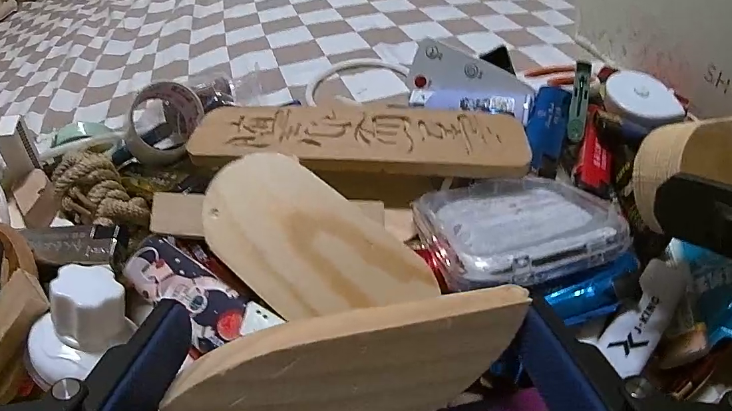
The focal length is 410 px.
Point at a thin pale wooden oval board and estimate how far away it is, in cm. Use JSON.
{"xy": [287, 235], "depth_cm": 12.8}
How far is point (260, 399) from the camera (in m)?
0.085
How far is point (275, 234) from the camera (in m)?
0.129
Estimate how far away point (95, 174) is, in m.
0.183
